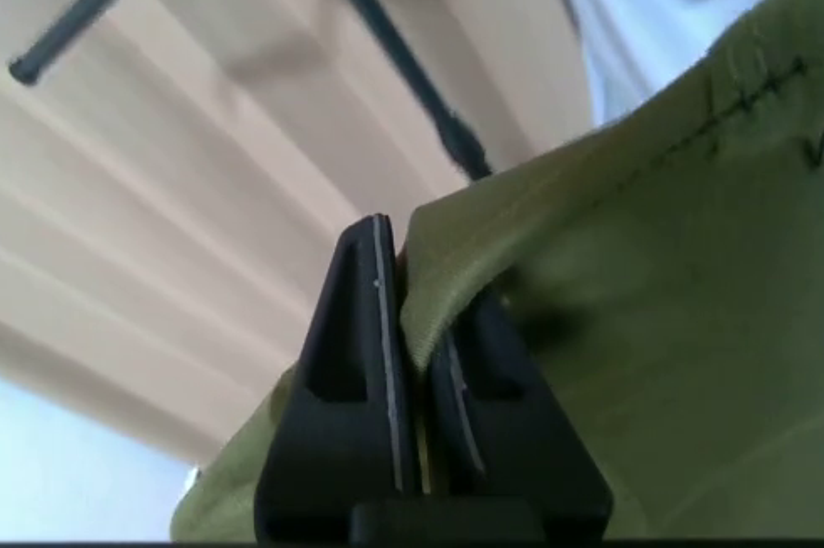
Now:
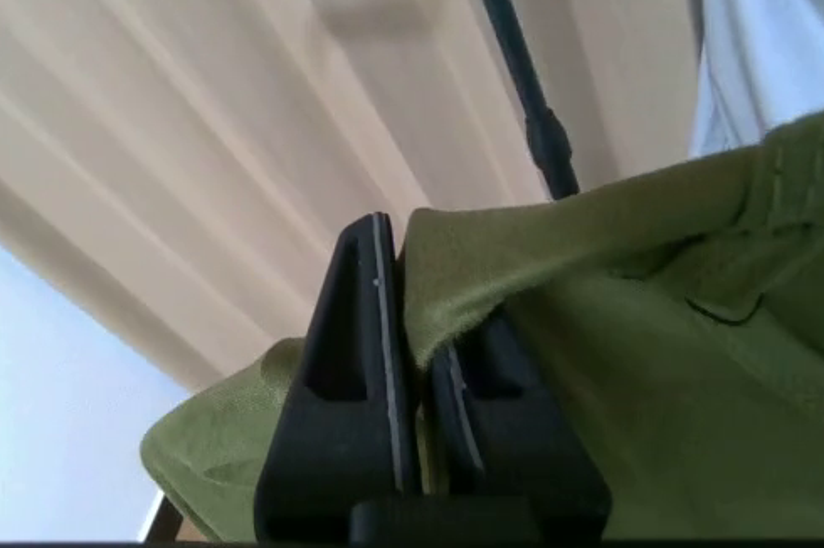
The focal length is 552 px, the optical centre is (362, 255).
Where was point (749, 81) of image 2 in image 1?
[623, 53]
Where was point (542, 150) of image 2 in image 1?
[458, 150]
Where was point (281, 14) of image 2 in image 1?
[185, 73]
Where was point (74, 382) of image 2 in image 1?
[54, 480]
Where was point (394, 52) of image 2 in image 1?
[301, 88]
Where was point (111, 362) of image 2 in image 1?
[89, 449]
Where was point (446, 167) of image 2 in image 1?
[376, 184]
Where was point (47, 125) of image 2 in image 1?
out of view
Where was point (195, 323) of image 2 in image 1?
[167, 390]
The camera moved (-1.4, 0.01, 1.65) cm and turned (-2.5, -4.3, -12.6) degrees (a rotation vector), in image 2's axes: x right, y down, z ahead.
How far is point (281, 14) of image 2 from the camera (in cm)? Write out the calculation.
Same point in image 1: (185, 73)
Lens distortion: small
Without the rotation = (185, 73) rotated by (2.5, 4.3, 12.6) degrees = (273, 20)
Parallax in x = 273 - 281 = -8 px, too small to triangulate
Estimated depth ≈ 76.0 cm
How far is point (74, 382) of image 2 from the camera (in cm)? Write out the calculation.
Same point in image 1: (54, 480)
Lens distortion: small
Without the rotation = (54, 480) rotated by (2.5, 4.3, 12.6) degrees = (73, 380)
Parallax in y = 380 - 382 = -2 px, too small to triangulate
Estimated depth ≈ 143.9 cm
